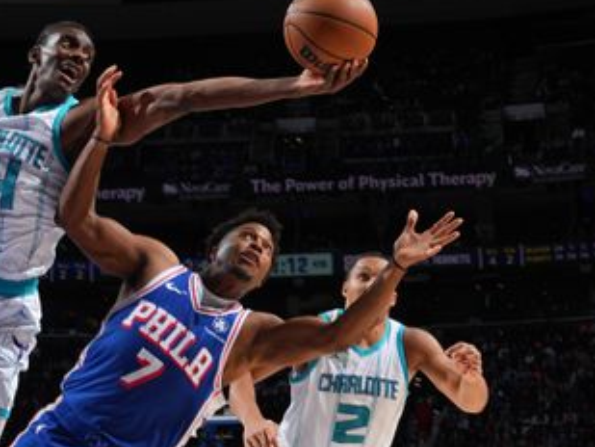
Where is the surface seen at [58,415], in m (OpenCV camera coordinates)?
(-0.85, 0.68, 4.89)

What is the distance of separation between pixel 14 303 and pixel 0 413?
455 mm

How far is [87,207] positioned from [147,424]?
2.64 feet

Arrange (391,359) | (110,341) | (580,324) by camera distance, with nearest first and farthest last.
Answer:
(110,341), (391,359), (580,324)

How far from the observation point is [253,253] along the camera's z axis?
5.16 meters

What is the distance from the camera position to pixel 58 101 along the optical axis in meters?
5.65

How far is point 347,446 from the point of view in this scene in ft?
21.3

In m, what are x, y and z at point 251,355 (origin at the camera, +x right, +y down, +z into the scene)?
(-0.17, 0.49, 5.16)

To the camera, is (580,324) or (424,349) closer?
(424,349)

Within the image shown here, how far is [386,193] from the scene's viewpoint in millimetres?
35445

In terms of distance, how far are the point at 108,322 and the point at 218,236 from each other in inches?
24.8

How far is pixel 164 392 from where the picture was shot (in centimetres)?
490

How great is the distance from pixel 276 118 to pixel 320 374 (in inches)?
1251

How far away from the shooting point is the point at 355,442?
21.3 ft

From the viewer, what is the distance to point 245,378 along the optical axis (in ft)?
18.9

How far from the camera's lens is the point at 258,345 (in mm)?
5159

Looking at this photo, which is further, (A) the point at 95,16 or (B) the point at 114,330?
(A) the point at 95,16

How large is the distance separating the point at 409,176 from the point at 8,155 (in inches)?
1167

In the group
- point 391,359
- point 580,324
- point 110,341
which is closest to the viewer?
point 110,341

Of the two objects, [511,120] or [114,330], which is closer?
[114,330]

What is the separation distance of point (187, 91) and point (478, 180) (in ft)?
99.7

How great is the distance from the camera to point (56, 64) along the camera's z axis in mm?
5577

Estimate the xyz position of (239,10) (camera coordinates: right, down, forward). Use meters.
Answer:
(-1.53, -5.55, 36.90)
